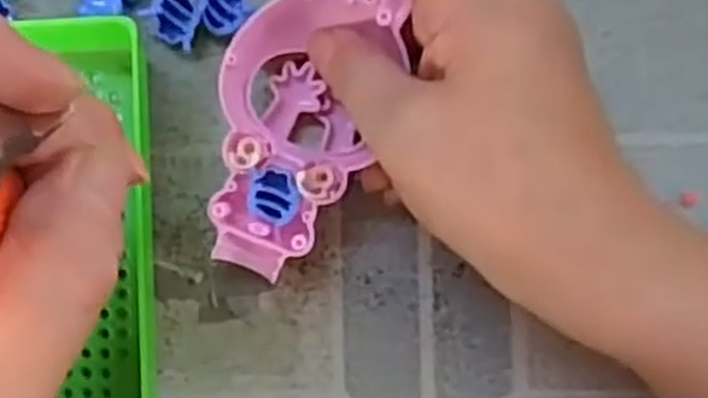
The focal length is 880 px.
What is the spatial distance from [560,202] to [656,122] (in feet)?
0.305

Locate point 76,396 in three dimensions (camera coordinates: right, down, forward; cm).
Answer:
(-9.8, 7.0, 29.8)

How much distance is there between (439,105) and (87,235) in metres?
0.128

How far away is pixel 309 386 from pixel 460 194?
0.324 ft

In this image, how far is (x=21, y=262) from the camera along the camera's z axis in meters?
0.148

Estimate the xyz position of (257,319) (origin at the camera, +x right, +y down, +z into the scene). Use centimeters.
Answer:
(-3.5, 4.4, 31.7)

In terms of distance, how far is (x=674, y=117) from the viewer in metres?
0.331

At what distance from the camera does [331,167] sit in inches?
11.77

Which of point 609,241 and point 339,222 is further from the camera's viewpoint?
point 339,222

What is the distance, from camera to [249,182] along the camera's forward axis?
295 millimetres

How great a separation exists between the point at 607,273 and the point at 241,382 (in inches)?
5.14

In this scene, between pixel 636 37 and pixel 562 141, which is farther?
pixel 636 37

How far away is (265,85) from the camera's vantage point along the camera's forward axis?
1.045ft

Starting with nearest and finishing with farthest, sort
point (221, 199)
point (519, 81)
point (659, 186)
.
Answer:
point (519, 81) → point (221, 199) → point (659, 186)

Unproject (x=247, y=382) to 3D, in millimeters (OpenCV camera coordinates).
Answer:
(-39, 67, 315)

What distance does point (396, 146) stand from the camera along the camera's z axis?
0.267 meters

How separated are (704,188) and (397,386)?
4.97 inches

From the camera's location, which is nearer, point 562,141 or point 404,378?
point 562,141

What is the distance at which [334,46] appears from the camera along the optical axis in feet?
0.981

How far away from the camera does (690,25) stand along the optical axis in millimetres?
336

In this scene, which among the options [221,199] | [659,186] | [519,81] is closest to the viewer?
[519,81]

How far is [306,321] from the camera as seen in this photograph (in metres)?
0.318

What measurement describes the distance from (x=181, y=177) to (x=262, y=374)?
0.078 metres
